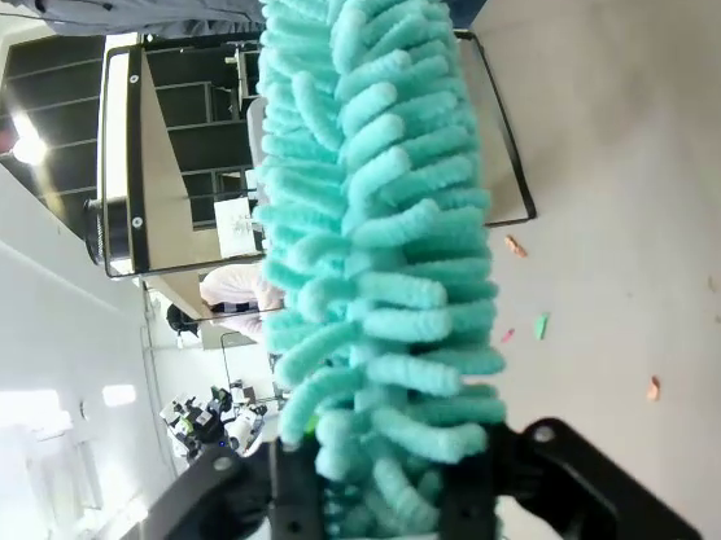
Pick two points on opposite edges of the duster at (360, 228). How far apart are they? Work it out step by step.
Physical size ≈ 5.5 cm
Edges: (267, 237), (484, 218)
Size in pixels = √((484 − 267)² + (237 − 218)²) = 218 px
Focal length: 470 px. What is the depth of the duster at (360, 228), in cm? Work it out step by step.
Depth = focal length × physical size / size in pixels = 470 × 5.5 / 218 = 11.9 cm
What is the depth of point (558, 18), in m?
0.326
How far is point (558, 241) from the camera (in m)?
0.380
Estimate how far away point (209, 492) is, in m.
0.085
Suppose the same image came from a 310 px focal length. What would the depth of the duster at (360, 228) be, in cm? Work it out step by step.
Depth = focal length × physical size / size in pixels = 310 × 5.5 / 218 = 7.8 cm
